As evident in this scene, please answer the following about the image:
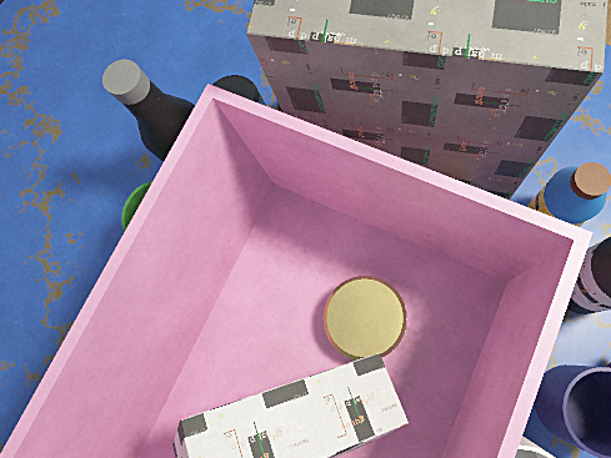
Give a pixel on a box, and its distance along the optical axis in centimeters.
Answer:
[285, 431], 41.4 centimeters

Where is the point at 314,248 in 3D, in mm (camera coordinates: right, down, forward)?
(11, 21, 589)

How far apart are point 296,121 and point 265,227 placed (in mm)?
231

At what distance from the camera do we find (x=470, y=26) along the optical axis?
1.010ft

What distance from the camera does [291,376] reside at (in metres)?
0.562

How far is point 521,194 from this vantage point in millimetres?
568

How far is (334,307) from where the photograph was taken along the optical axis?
53.6cm

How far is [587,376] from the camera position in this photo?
1.681 ft

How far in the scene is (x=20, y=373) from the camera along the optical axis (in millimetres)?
618

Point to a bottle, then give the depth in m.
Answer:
[574, 194], 0.442 m

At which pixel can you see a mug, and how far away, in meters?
[599,406], 0.505 meters

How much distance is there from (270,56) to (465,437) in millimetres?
343

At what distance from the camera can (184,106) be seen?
1.568 feet

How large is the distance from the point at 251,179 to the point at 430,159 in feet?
0.603

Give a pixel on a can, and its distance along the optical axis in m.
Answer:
(365, 317), 0.528 m

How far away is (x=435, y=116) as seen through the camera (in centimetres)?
39.0

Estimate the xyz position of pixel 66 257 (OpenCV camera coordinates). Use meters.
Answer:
(-0.277, 0.032, 0.641)
